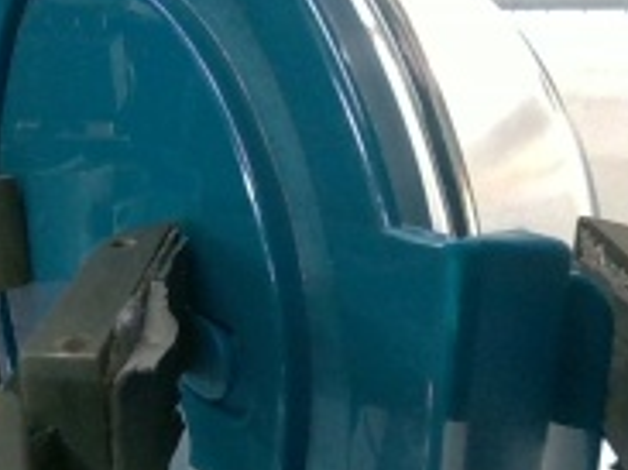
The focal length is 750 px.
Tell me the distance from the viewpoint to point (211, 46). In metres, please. 0.094 metres
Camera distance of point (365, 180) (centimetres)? 7.4 centimetres
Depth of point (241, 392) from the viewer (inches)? 3.6 inches
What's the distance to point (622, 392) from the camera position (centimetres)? 8.0 centimetres
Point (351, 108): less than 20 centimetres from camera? yes
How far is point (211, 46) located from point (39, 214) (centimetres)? 10.0 centimetres
